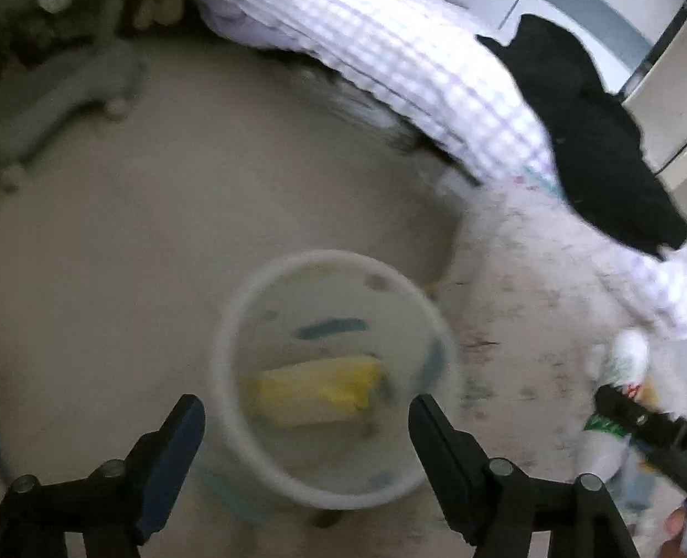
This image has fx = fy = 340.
For the surface at (64, 141) versus the surface at (358, 294), the deeper object is the surface at (64, 141).
Looking through the camera, the surface at (469, 477) is about 7 centimeters away.
The range from the camera to the surface at (143, 276) is 49 centimeters.
Of the surface at (418, 42) and the surface at (329, 213), the one nearer the lens is the surface at (418, 42).
The distance separating the surface at (329, 213) and the surface at (418, 42) is roughly 40 centimeters.
